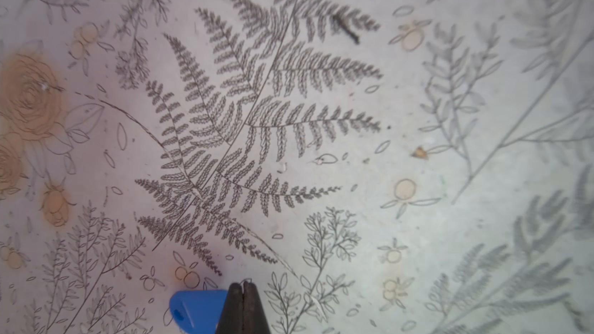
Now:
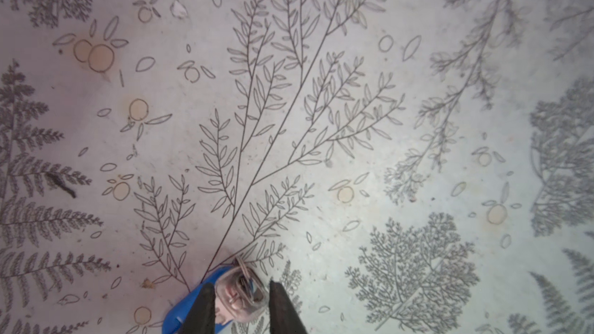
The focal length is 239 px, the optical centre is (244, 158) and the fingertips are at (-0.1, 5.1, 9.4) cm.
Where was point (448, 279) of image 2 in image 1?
out of view
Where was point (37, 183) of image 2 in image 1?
[320, 27]
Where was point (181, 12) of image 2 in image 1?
out of view
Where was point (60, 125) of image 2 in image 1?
out of view
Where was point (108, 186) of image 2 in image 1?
[398, 34]
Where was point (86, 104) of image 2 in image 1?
out of view
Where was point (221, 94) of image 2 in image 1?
out of view
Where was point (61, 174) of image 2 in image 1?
[347, 18]
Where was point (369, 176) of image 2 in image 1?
out of view
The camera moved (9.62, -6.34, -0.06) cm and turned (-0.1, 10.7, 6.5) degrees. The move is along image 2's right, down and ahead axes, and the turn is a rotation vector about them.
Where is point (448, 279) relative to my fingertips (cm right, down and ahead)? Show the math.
Match in image 1: out of view, so can't triangulate
Estimated depth ≈ 11.4 cm
Right of the camera ≈ 9.8 cm
Down from the camera ≈ 5.4 cm
From the fingertips = (right, down, depth) - fingertips = (9.8, 5.4, 11.4) - (-0.1, 5.1, 9.4) = (9.9, 0.3, 2.0) cm
Between the fingers? no
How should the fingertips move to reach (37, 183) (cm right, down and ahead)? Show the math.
Match in image 1: (320, 27)
Lens distortion: small
Corrected for the turn = (320, 27) rotated by (0.1, -10.7, -6.5) degrees = (259, 26)
Shift in x = 259 - 37 = 222 px
Pixels from centre = 259 - 244 = 15 px
Depth = (focal length × move right - pixels from centre × move ahead) / shift = (239 × 9.62 - 15 × (-0.06)) / 222 = (2299.18 - (-0.9)) / 222 = 2300.08 / 222 = 10.4 cm
Right of the camera = (x - centre x) × depth / focal length = (37 - 244) × 10.4 / 239 = -9.0 cm
Down from the camera = (y - centre y) × depth / focal length = (183 - 158) × 10.4 / 239 = 1.1 cm
From the fingertips = (right, down, depth) - fingertips = (-9.0, 1.1, 10.4) - (-0.1, 5.1, 9.4) = (-8.9, -4.0, 1.0) cm
Between the fingers? no
